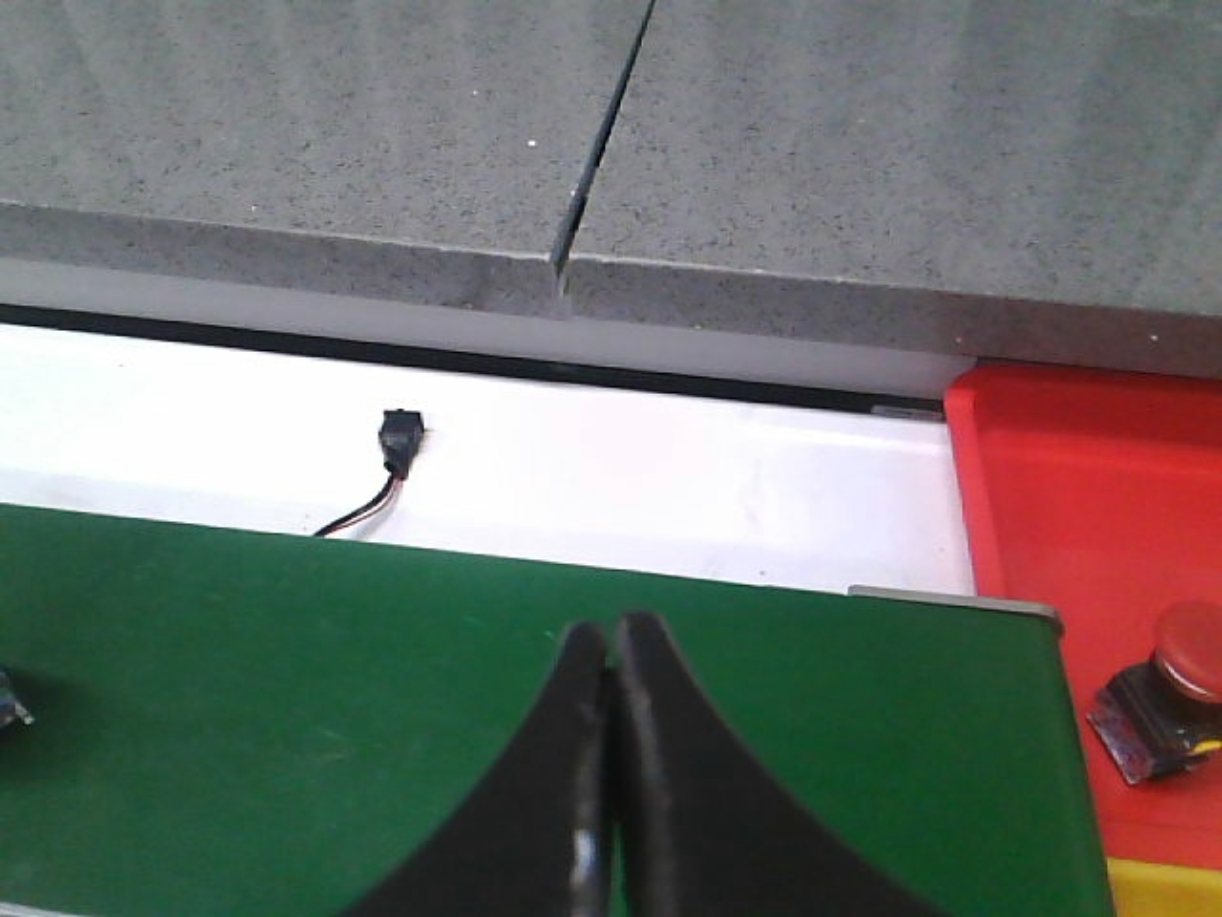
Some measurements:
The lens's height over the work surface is 37.0 cm.
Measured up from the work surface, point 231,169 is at 9.6 cm.
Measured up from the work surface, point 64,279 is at 3.6 cm.
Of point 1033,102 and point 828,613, point 828,613 is lower.
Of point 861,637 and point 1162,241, point 1162,241 is higher.
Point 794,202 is 9.6 cm above the work surface.
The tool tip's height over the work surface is 26.5 cm.
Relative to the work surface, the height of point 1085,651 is 0.0 cm.
